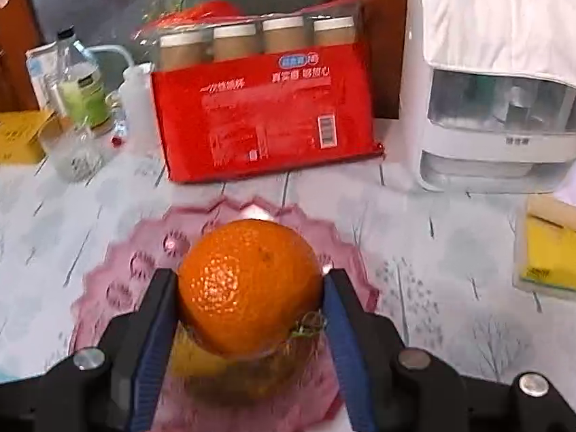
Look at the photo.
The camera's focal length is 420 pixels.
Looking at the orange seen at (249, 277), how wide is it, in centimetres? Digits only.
4.0

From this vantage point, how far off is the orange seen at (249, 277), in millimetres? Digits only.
105

